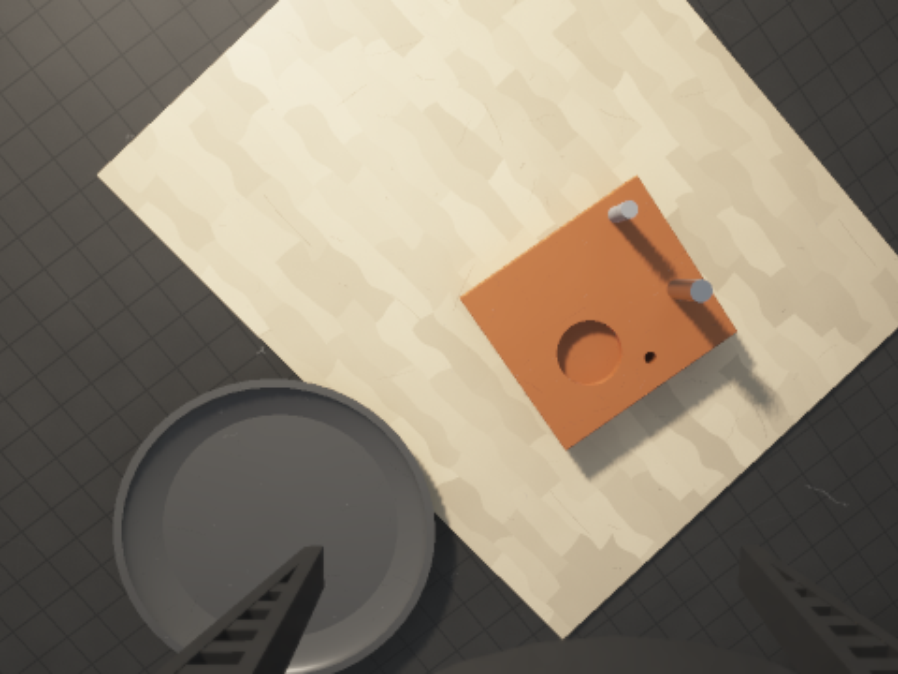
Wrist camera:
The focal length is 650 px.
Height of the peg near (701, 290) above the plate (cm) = 3
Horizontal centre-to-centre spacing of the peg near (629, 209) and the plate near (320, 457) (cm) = 21
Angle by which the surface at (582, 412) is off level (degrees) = 0
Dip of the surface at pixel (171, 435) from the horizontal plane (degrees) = 32
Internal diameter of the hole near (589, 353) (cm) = 3
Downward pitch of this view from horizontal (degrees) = 84
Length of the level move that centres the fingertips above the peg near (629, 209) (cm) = 10
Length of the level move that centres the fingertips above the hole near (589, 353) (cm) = 5
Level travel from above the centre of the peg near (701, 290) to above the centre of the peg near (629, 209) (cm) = 4
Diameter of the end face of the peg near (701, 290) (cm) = 1
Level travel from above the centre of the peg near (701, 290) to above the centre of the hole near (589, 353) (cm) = 5
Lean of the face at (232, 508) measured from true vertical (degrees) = 90
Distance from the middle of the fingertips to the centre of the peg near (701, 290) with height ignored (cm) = 10
